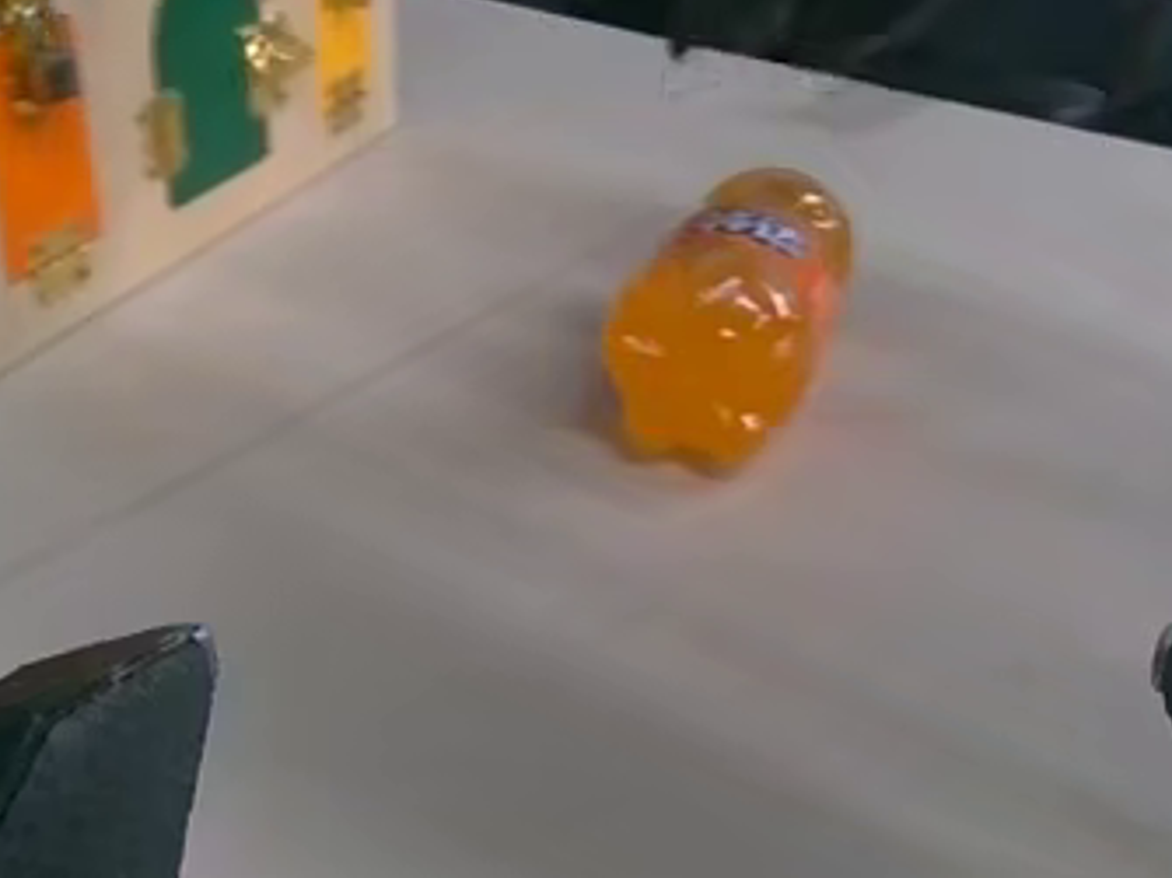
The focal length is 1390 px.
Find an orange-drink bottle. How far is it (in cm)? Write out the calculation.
Position in the image: (729, 316)
Opposite edges: (657, 258), (807, 389)
Size in the image = sqrt((807 - 657)**2 + (389 - 258)**2) = 199 px
Real size ~ 5.2 cm
Depth = focal length * real size / size in the image = 1390 * 5.2 / 199 = 36.3 cm
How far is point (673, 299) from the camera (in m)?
0.35
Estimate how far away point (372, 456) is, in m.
0.36
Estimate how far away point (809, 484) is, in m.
0.35
